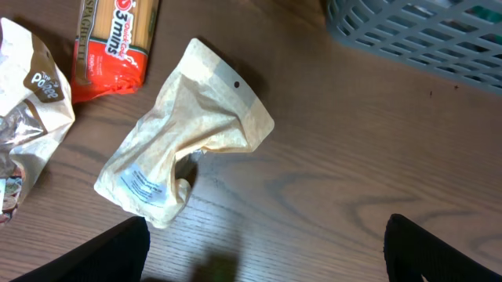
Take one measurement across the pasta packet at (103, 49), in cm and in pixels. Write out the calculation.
Physical size ≈ 7.9 cm
Edge pixels: (74, 45), (147, 56)
Size in the image = sqrt((147 - 74)^2 + (56 - 45)^2) = 74 px
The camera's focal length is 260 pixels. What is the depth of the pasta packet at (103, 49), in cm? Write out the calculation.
Depth = focal length * physical size / size in the image = 260 * 7.9 / 74 = 27.8 cm
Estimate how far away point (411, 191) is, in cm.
35.3
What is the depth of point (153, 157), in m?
0.280
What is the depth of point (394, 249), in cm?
8.1
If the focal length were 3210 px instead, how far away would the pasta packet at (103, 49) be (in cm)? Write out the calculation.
Depth = focal length * physical size / size in the image = 3210 * 7.9 / 74 = 342.7 cm
